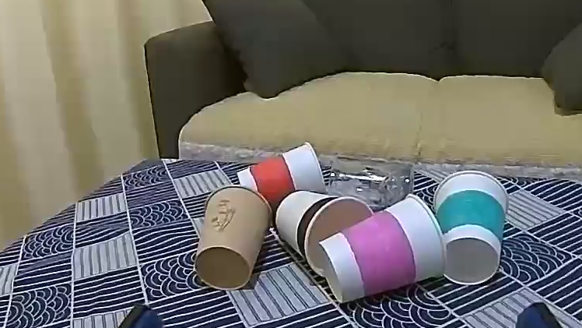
1. In a left-right mirrored copy of the photo, which side of the red-banded cup at x=279, y=174 is the pink-banded cup at x=380, y=248 on, right or left?
left
2. If I flick the teal-banded cup at x=469, y=224 sideways toward whichever left-or-right border of the image is farthest, does it go right or left?
left
3. Quick one: tapping the plain brown cup at x=229, y=239 to move it nearer the pink-banded cup at x=380, y=248. left or right side, as seen in the image?
left
4. If someone pokes the left side of the teal-banded cup at x=469, y=224 from the camera's perspective, does it slide farther or closer with respect to the plain brown cup at x=229, y=239?
farther
